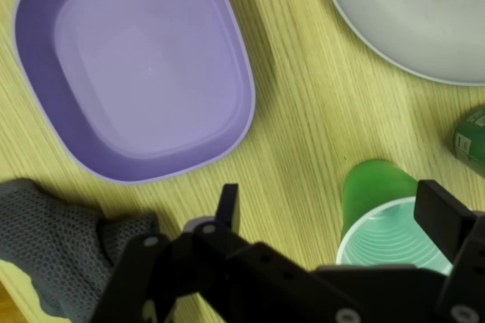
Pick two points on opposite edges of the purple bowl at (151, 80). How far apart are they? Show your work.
Real size ≈ 18.4 cm
Opposite edges: (33, 91), (254, 91)
Apparent size = 254 − 33 = 221 px
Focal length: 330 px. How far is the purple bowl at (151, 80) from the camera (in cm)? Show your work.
Depth = focal length × real size / apparent size = 330 × 18.4 / 221 = 27.5 cm
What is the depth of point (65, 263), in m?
0.284
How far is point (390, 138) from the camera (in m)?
0.283
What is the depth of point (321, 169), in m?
0.297
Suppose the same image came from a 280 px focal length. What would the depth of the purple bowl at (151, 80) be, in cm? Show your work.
Depth = focal length × real size / apparent size = 280 × 18.4 / 221 = 23.3 cm
